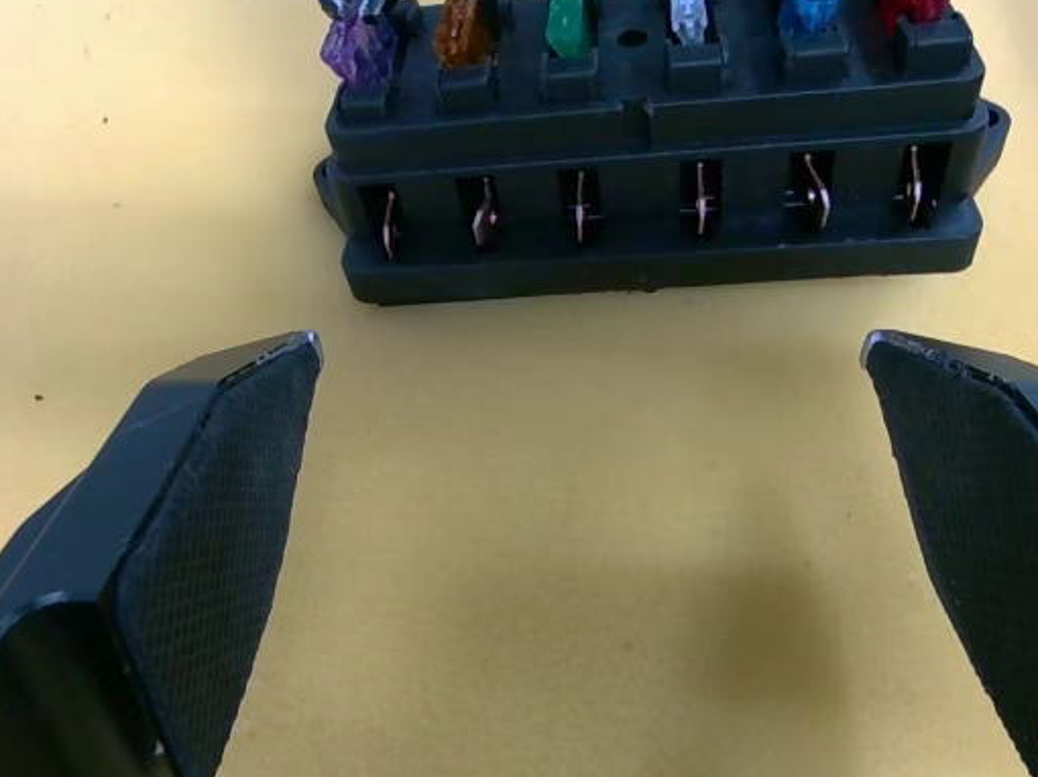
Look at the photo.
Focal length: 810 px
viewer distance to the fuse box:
11.2 cm
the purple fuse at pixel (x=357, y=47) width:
1.0 cm
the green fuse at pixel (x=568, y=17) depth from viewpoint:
11.5 cm
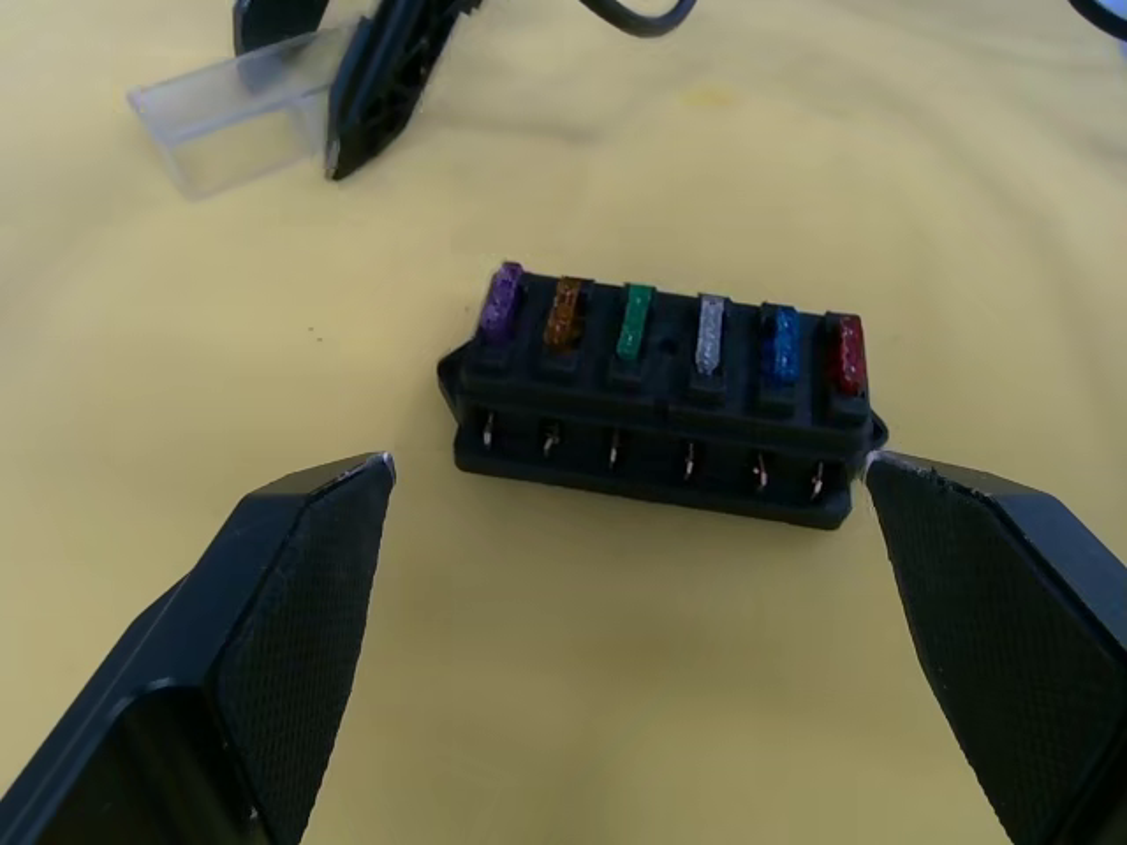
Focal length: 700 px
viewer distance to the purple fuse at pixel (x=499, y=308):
15.8 cm
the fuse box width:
4.8 cm
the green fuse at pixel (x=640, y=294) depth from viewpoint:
15.8 cm
